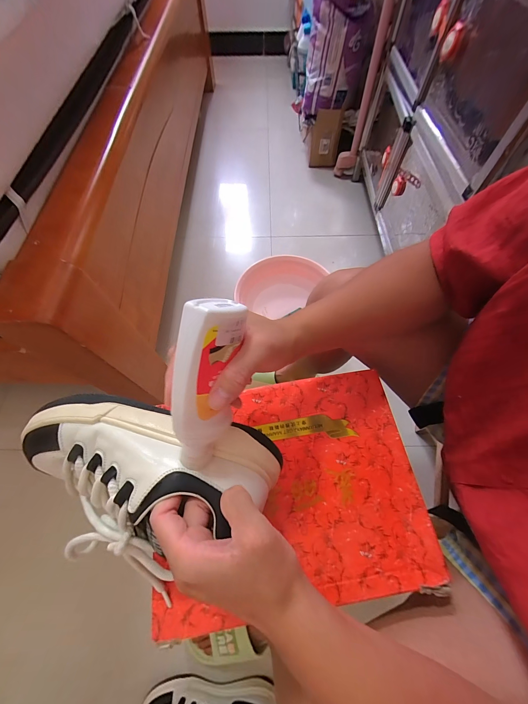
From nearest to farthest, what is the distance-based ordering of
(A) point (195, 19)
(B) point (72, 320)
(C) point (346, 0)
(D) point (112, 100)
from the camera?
(B) point (72, 320) < (D) point (112, 100) < (C) point (346, 0) < (A) point (195, 19)

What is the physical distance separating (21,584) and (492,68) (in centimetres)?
166.6

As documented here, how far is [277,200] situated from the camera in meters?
1.35

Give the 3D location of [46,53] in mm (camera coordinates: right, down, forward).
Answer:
(-441, -604, 540)

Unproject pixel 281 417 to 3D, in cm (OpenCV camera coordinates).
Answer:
(2.2, 8.1, 32.7)

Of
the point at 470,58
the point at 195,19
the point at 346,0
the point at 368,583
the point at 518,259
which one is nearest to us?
the point at 518,259

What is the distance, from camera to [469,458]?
11.01 inches

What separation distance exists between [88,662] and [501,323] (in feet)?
3.90

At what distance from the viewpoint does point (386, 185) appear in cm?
87.3

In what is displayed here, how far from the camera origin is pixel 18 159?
1.493 ft

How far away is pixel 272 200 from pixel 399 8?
70.8cm

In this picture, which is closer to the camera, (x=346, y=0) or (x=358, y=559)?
(x=358, y=559)

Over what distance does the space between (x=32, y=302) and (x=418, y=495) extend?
55.2cm

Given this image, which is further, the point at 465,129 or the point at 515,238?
the point at 465,129

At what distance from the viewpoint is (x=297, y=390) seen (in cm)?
33.9

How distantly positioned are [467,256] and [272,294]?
0.71 meters

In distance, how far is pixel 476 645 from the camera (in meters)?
0.23

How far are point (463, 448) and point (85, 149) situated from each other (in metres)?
0.98

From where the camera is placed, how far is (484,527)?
0.819ft

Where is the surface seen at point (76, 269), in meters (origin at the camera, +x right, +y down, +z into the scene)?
(-0.305, -0.134, 0.434)

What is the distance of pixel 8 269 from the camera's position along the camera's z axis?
410 mm

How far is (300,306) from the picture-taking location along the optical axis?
0.92 meters

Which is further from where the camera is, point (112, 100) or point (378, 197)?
point (378, 197)
